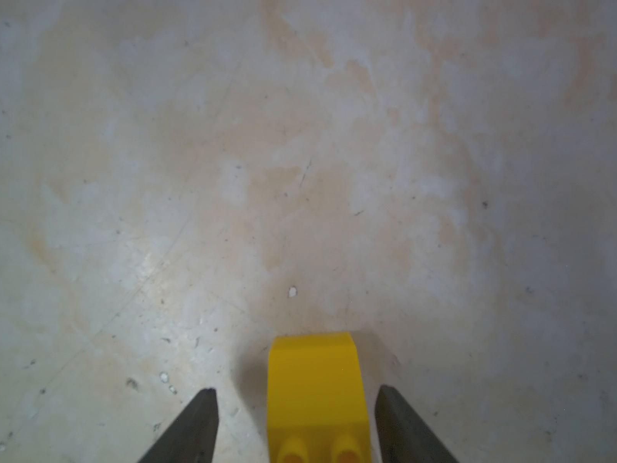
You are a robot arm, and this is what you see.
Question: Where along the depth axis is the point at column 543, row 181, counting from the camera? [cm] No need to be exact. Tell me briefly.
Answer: I'd estimate 10 cm.

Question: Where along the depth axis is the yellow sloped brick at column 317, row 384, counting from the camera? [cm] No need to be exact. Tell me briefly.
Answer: The camera is 8 cm from the yellow sloped brick at column 317, row 384.

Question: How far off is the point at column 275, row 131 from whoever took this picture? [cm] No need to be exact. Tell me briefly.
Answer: I'd say 10 cm.

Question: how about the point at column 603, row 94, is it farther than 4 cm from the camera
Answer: Yep.

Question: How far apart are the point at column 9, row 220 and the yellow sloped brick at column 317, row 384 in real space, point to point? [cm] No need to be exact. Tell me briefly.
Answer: Estimated: 14 cm.

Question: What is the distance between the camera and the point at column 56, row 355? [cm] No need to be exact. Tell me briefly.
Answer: The point at column 56, row 355 sits about 10 cm away.

